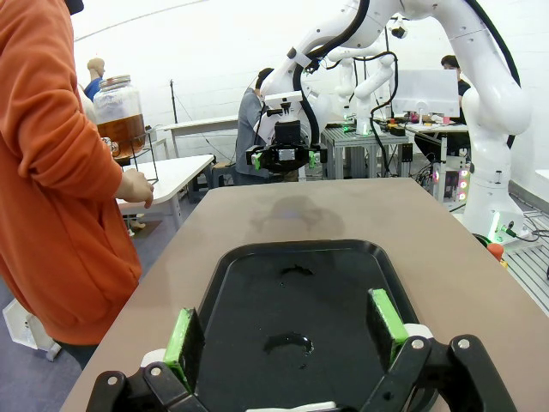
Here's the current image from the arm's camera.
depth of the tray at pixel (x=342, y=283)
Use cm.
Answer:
about 43.8 cm
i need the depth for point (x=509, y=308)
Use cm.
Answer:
about 33.9 cm
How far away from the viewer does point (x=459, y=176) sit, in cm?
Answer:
about 248.4 cm
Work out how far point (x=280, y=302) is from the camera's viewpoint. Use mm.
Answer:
about 409 mm
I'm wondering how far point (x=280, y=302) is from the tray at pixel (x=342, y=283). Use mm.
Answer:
about 96 mm
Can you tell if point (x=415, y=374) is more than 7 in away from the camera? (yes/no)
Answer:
no
